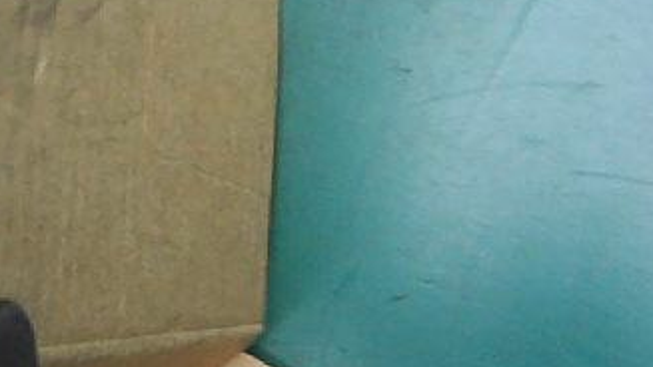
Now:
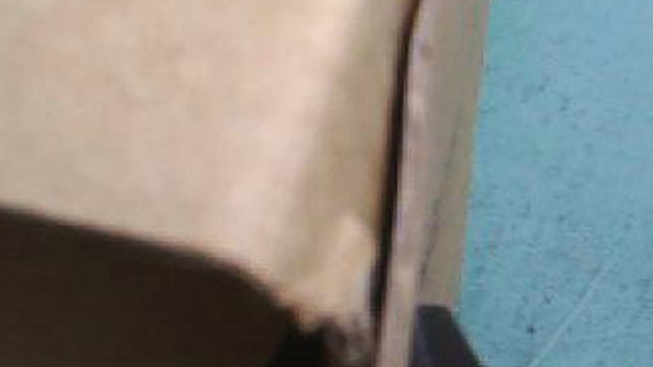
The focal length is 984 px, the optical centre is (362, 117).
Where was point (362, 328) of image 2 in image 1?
moved
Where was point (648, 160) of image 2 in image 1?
out of view
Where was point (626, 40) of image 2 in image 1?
out of view
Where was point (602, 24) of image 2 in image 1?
out of view
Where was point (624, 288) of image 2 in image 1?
out of view
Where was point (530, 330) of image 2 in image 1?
out of view
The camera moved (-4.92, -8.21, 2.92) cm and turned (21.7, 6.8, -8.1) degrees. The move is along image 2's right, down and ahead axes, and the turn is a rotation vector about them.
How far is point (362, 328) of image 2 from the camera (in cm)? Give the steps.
Same point in image 1: it moved, so can't triangulate
Depth by eye ≈ 9.1 cm
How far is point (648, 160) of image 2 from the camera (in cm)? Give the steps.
Same point in image 1: out of view, so can't triangulate
Depth by eye ≈ 28.6 cm
